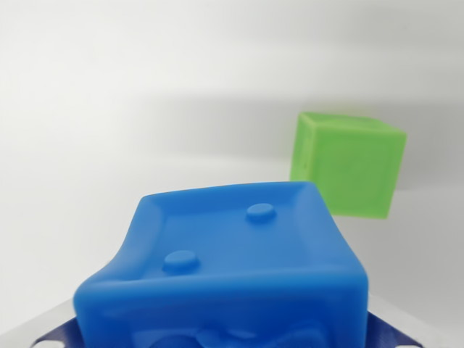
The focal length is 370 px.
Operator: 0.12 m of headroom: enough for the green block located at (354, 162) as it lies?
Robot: Yes
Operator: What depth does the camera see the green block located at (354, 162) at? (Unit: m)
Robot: Around 0.213 m
